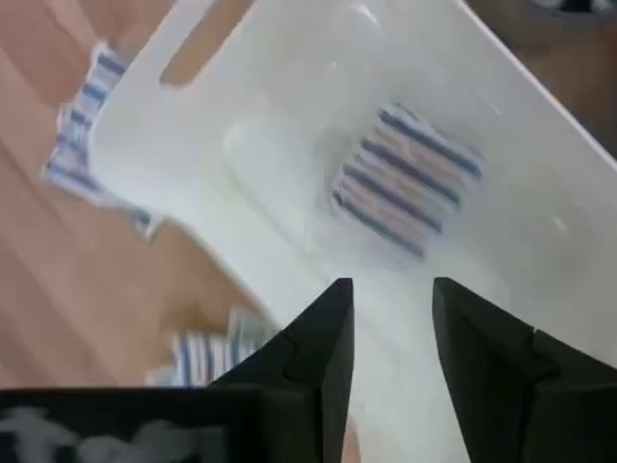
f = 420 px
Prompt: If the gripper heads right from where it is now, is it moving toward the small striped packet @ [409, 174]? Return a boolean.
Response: True

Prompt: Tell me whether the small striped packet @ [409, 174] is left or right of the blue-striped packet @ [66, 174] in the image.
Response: Right.

